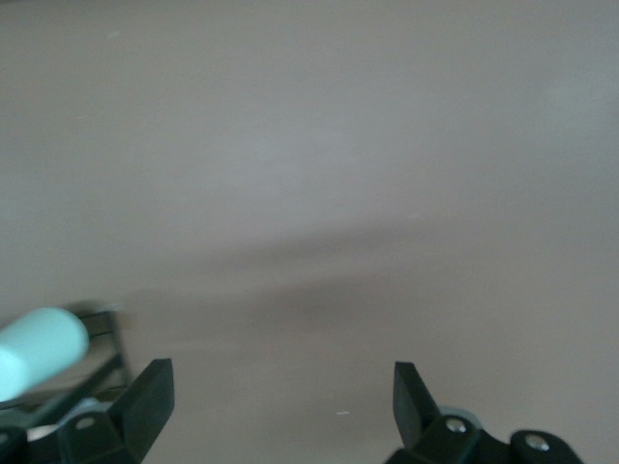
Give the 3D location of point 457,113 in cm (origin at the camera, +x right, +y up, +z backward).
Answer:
(19.5, 16.0, -49.7)

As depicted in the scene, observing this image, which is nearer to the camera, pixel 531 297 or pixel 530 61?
pixel 530 61

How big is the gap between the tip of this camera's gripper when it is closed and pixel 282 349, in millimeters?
373

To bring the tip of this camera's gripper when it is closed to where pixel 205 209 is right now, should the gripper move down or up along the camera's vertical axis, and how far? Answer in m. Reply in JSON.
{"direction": "up", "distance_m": 0.092}

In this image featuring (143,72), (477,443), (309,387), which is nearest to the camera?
(477,443)

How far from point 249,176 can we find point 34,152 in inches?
10.90

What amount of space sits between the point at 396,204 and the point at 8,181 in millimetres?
508

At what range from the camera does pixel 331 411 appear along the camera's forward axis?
534 mm

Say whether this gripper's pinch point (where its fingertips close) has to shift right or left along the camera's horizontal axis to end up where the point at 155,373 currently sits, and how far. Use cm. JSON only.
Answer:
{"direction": "left", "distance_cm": 4.6}

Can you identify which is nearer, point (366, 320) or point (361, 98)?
point (361, 98)

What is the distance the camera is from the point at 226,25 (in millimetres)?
472

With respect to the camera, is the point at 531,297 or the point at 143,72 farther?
the point at 531,297

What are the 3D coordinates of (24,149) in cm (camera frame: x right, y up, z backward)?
(-36.9, 10.8, -47.6)

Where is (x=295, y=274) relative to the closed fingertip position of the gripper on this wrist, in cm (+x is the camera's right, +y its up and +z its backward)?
(-1.2, 0.5, -34.6)

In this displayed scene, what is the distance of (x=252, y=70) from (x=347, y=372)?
42.9 cm

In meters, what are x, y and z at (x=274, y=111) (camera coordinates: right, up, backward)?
(-0.049, 0.158, -0.486)

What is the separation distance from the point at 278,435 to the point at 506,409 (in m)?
0.337

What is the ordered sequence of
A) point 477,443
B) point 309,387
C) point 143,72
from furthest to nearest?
point 309,387 > point 143,72 > point 477,443

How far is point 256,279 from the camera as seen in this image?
0.509 meters

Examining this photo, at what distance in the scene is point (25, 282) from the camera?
19.47 inches

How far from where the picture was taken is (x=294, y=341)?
1.708ft

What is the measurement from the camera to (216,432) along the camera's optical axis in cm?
53.0

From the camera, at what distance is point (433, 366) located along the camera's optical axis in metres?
0.534

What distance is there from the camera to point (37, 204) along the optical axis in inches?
19.07

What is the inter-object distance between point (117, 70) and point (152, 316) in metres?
0.325

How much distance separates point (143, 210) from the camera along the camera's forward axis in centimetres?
49.2

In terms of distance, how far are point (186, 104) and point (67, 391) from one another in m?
0.422
